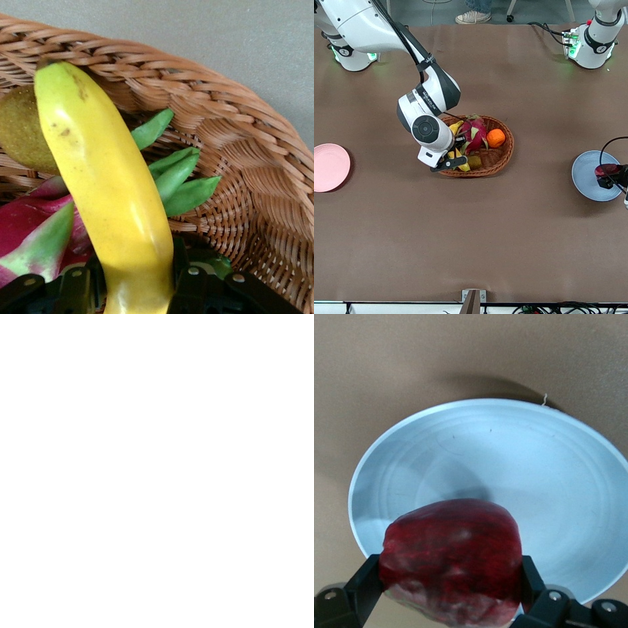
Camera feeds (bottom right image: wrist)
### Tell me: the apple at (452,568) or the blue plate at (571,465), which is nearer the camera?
The apple.

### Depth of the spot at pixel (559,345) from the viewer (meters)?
Roughly 0.137 m.

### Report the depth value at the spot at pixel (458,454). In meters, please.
Roughly 0.174 m.

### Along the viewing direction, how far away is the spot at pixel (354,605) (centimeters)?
Roughly 11.3 cm.

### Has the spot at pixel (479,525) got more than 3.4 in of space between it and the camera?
Yep.

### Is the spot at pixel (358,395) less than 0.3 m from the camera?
Yep.

